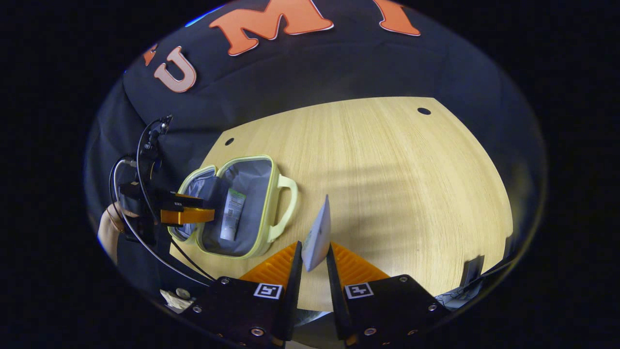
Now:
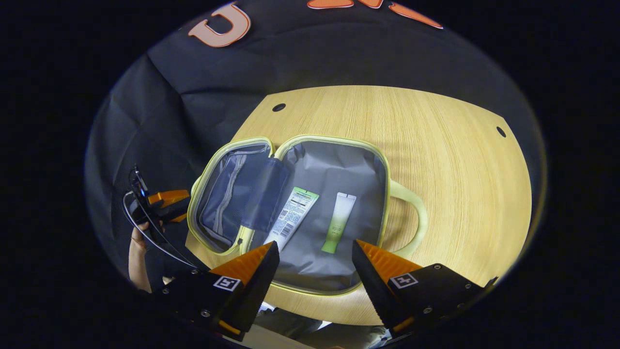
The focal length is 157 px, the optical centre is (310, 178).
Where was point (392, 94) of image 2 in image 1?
[310, 113]
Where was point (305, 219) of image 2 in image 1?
[242, 212]
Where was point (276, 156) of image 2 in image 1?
[217, 175]
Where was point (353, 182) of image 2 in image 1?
[266, 185]
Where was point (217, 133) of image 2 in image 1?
[189, 167]
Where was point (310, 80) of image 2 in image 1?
[248, 115]
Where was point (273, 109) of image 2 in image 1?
[225, 144]
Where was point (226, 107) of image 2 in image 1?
[193, 145]
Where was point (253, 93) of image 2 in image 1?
[211, 131]
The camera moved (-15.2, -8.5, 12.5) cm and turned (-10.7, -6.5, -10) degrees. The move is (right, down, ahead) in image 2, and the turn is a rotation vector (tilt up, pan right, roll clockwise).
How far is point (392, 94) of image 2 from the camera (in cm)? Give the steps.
In image 1: (310, 113)
Lens distortion: too large to triangulate
Estimated depth ≈ 40.6 cm
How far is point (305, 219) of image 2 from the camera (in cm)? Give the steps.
In image 1: (242, 212)
Lens distortion: too large to triangulate
Estimated depth ≈ 29.4 cm
